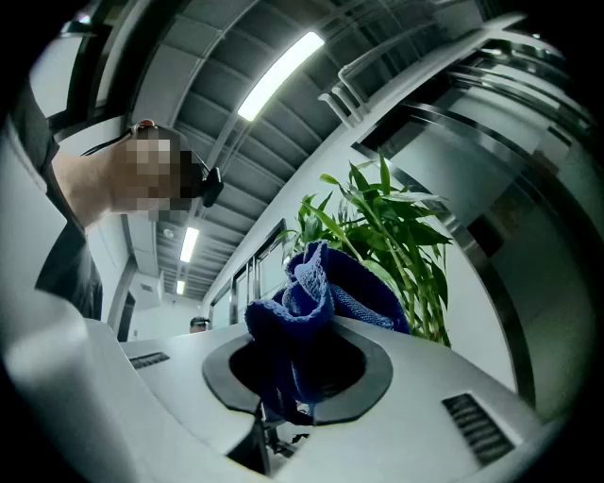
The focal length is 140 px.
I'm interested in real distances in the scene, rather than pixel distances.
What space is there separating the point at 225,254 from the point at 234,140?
2698 millimetres

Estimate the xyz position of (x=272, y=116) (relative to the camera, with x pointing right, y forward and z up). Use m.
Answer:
(-0.405, 1.501, 1.620)

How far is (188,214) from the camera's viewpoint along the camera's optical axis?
2.290m

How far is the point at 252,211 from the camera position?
2625 mm

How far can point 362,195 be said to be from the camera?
0.451 meters

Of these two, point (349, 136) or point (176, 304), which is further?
point (176, 304)

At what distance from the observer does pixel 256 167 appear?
6.538 feet

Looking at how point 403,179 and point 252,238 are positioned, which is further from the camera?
point 252,238

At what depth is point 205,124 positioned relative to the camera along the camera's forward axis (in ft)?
4.394

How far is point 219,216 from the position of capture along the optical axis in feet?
8.241

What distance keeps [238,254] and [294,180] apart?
200.4 cm

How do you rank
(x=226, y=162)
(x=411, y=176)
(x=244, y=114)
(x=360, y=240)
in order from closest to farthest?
(x=360, y=240) → (x=411, y=176) → (x=244, y=114) → (x=226, y=162)

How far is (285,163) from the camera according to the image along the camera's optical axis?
6.658 ft

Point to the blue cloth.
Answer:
[322, 282]

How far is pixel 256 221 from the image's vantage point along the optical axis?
2.803 meters

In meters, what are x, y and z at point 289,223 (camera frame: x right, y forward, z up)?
(-0.177, 1.789, 0.219)

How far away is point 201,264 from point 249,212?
2355 mm

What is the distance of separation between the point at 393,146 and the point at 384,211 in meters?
1.202
